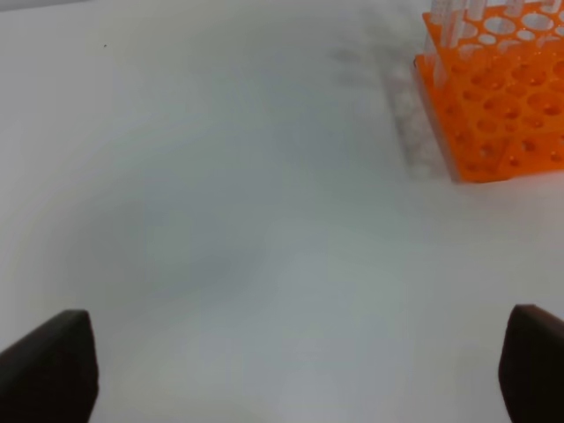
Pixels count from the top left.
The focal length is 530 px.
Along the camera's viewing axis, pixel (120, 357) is 33.9 centimeters out.
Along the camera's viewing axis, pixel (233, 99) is 49.9 centimeters out.
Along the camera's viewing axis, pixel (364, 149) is 45.3 centimeters out.
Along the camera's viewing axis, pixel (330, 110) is 48.6 centimeters out.
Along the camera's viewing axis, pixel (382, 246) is 38.7 centimeters out.
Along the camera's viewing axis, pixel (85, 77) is 52.6 centimeters out.
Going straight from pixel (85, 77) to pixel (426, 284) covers 37.8 centimeters.
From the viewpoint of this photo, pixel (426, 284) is 36.6 centimeters away.
